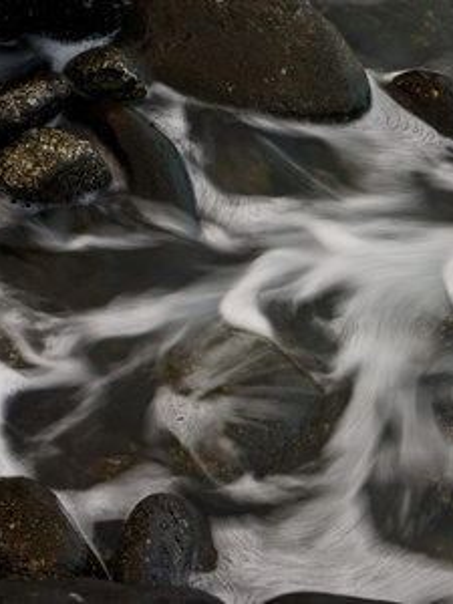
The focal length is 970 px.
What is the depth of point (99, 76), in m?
4.426
